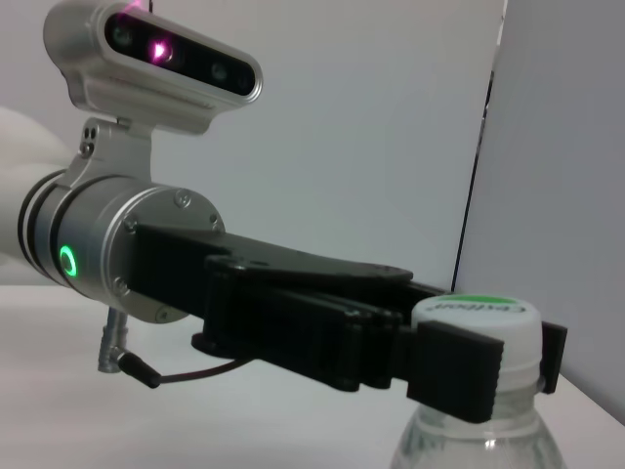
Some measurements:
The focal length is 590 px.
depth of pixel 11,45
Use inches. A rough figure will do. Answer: Approximately 23 in.
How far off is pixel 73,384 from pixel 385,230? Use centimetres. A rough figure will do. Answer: It comes to 41 cm.
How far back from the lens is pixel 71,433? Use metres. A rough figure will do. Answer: Estimated at 0.42 m.
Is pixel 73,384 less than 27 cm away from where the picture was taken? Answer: no
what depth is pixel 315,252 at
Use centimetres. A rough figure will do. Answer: I'd say 74 cm.
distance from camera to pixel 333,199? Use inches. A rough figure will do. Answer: Depth: 28 in.
